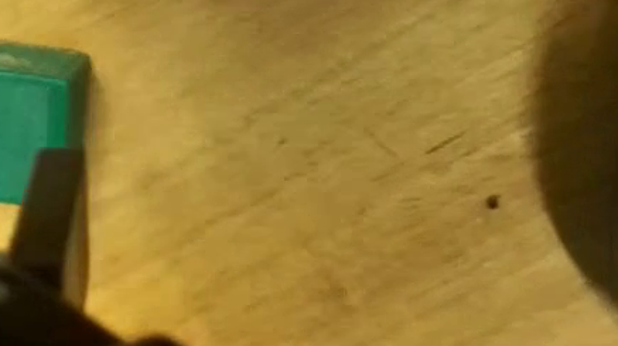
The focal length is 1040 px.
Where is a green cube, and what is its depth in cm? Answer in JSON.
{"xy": [9, 84], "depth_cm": 26.8}
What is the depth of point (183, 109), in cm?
29.7
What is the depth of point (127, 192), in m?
0.306
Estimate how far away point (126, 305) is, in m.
0.317
